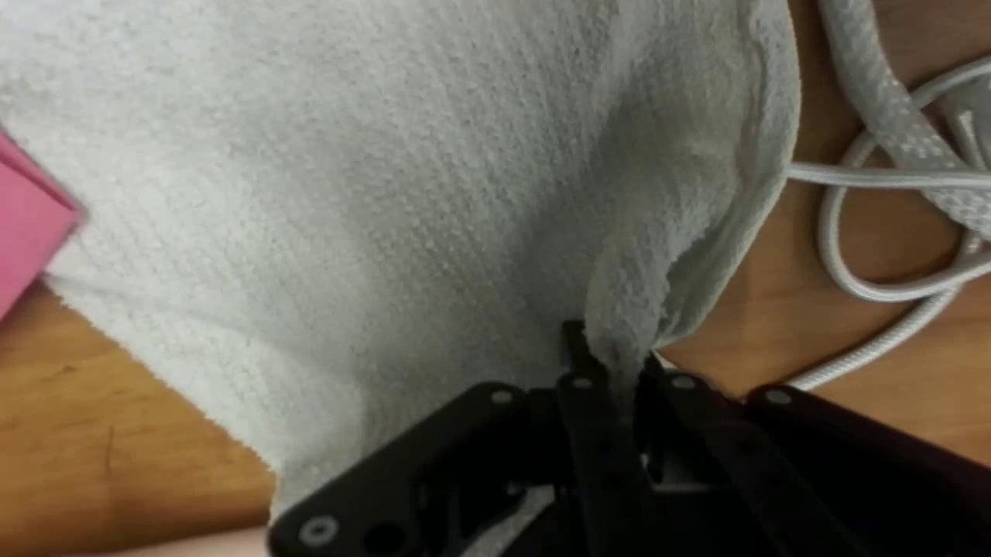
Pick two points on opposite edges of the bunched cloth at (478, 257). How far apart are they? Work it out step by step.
True span ≈ 20.7 cm
Opposite edges: (54, 257), (742, 257)
Span in the image = 742 - 54 = 688 px
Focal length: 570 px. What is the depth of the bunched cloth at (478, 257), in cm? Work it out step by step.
Depth = focal length * true span / span in the image = 570 * 20.7 / 688 = 17.1 cm
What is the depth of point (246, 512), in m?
0.21
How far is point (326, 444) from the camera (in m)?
0.19
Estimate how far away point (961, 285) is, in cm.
21.0
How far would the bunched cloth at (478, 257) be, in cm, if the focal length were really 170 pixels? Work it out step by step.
Depth = focal length * true span / span in the image = 170 * 20.7 / 688 = 5.1 cm
